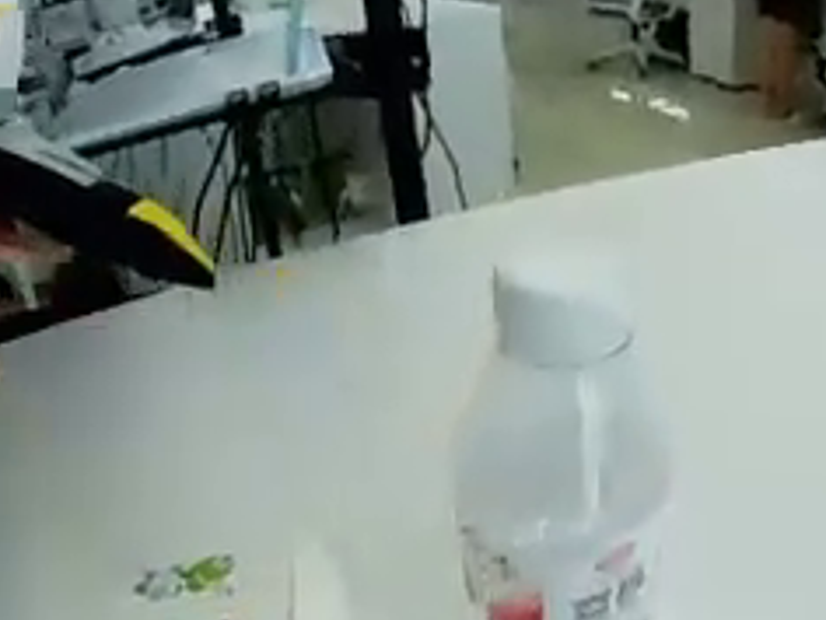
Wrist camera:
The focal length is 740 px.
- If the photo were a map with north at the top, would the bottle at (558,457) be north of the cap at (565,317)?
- No
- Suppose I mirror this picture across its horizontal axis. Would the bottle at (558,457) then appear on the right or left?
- Right
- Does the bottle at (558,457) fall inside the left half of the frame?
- No
